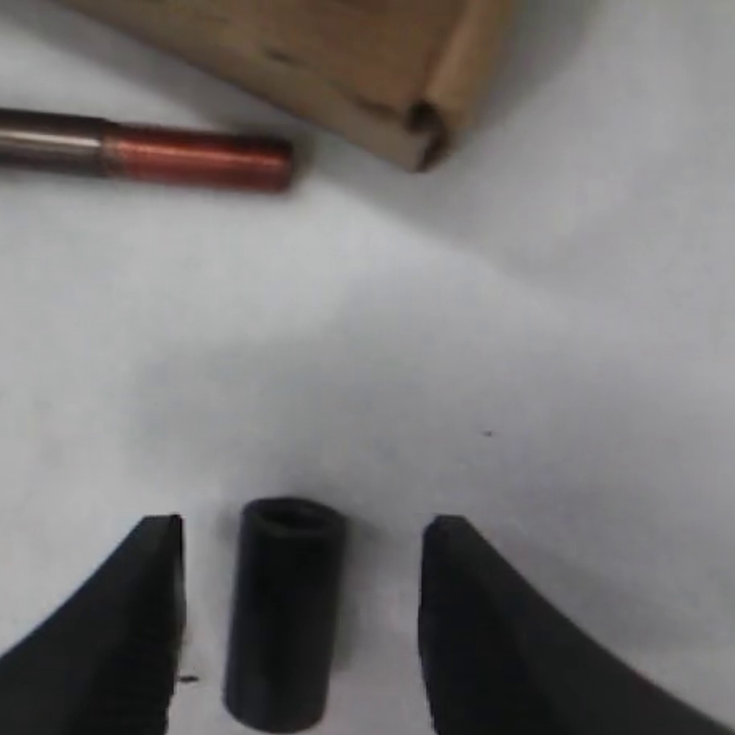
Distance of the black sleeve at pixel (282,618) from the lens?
12.8 cm, roughly.
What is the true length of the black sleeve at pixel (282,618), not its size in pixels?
My estimate is 3.8 cm.
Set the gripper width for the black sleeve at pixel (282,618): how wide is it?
The black sleeve at pixel (282,618): about 1.8 cm.
